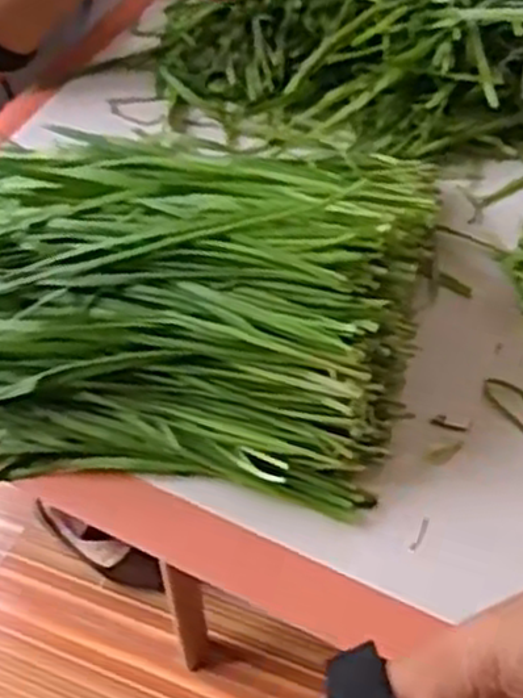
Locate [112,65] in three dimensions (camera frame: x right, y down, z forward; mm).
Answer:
(-117, -223, 773)

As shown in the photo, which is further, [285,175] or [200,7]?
[200,7]

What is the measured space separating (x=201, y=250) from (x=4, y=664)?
951mm

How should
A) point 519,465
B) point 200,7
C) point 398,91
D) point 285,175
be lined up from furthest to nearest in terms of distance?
point 200,7
point 398,91
point 285,175
point 519,465

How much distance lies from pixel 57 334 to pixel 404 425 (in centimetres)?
20.0

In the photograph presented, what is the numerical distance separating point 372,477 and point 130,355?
0.15m

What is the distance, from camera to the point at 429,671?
30.6 centimetres

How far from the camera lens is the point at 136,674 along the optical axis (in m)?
1.26

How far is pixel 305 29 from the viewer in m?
0.72

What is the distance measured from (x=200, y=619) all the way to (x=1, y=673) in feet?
1.03

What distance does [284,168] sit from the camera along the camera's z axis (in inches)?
23.27

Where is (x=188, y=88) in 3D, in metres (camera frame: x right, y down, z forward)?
(-0.053, -0.194, 0.729)

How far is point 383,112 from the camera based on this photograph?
2.219 feet

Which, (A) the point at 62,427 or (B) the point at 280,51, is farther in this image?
(B) the point at 280,51

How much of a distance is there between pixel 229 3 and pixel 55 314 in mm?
371

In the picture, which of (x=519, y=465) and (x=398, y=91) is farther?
(x=398, y=91)

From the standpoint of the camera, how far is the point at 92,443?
0.52 meters

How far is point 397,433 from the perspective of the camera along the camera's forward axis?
1.685 ft

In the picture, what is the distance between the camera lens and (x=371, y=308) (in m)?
0.48

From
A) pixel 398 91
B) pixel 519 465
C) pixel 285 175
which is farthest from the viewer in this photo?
pixel 398 91

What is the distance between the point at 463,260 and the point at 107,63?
1.164 feet

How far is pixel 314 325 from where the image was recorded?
0.48 meters

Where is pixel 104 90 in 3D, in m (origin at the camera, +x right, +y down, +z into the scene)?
(-0.121, -0.199, 0.757)
